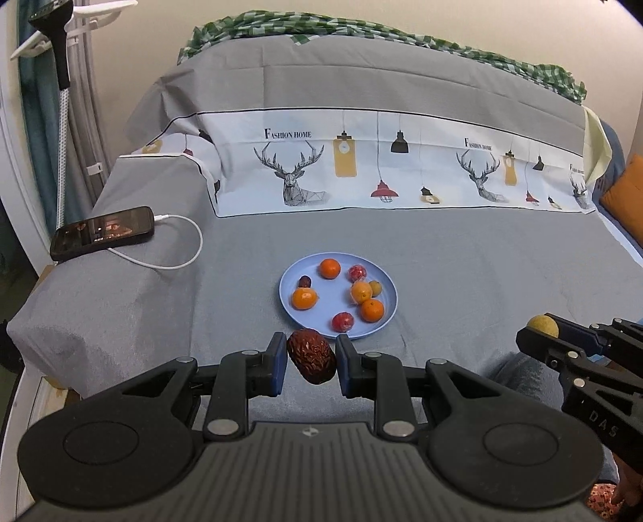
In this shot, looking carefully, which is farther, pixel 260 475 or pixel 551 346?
pixel 551 346

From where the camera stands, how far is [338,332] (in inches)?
17.68

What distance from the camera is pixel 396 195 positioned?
79.6cm

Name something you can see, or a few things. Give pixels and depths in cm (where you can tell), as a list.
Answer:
- white cable (201, 239)
- big grey bed cover (249, 257): 58.8 cm
- black phone (103, 233): 33.9 cm
- blue plate (289, 305): 48.4 cm
- big wrinkly red date (312, 355): 13.4 cm

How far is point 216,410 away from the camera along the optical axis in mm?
66

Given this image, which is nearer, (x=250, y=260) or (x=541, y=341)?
(x=541, y=341)

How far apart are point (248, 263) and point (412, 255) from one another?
34.0 centimetres

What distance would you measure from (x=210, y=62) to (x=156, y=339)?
715mm

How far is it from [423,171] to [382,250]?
1.235 ft

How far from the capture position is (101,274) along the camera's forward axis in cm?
30.2

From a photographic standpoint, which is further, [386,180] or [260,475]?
[386,180]

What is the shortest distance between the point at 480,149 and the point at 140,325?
1.020 metres

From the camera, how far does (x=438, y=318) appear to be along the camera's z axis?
485 millimetres

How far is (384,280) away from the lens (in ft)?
1.735

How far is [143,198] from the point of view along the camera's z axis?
41.9 cm

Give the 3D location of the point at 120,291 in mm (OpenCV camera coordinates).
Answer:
(-226, 28, 297)

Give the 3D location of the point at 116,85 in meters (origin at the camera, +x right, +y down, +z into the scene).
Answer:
(-0.691, -0.639, 0.730)

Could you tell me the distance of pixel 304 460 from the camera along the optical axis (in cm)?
5.0
